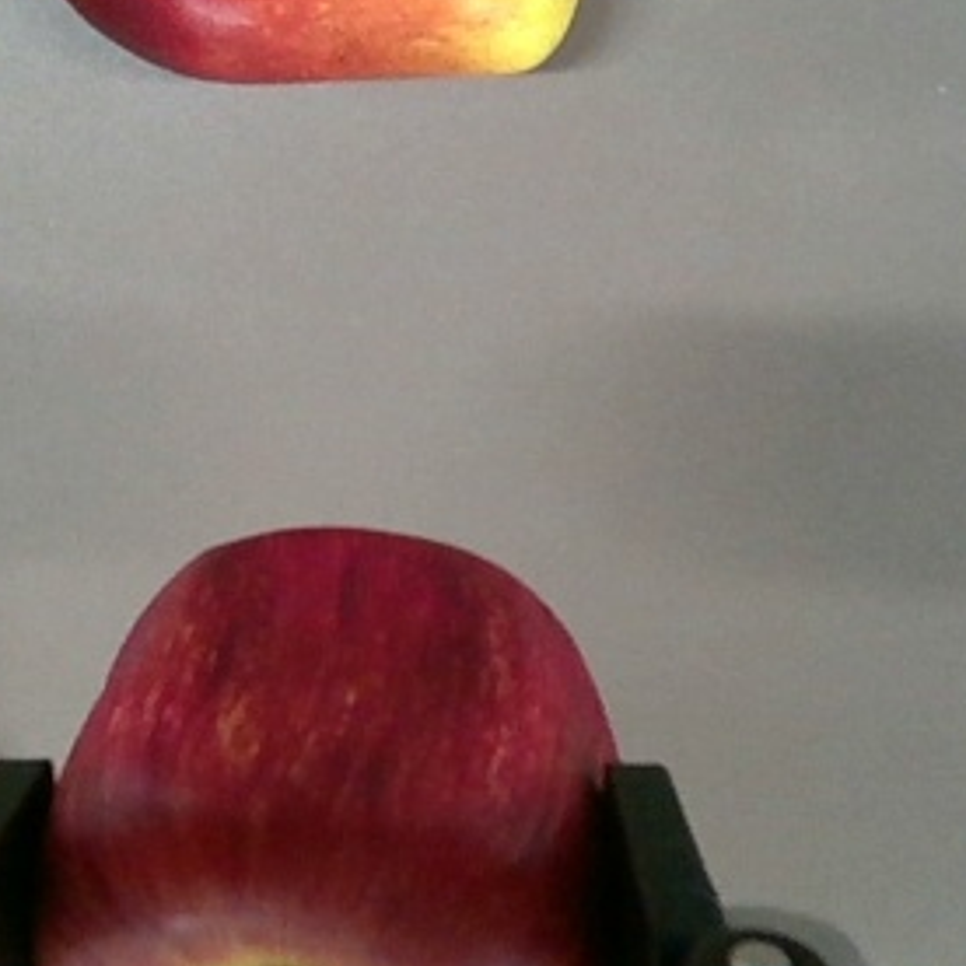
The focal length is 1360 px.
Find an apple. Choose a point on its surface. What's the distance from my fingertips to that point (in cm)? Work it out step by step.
Where the fingertips would meet: pixel (325, 867), depth ≈ 16.4 cm
Apple: pixel (316, 932), depth ≈ 12.9 cm
Ahead = object depth - fingertip depth = 12.9 - 16.4 = -3.5 cm
Right of the fingertips ≈ 0.1 cm
Down from the fingertips ≈ -0.7 cm
Total distance = sqrt(ahead^2 + right^2 + down^2) = sqrt((-3.5)^2 + 0.1^2 + (-0.7)^2) = 3.6 cm
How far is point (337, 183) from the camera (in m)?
0.342
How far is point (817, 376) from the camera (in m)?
0.339
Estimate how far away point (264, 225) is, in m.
0.347
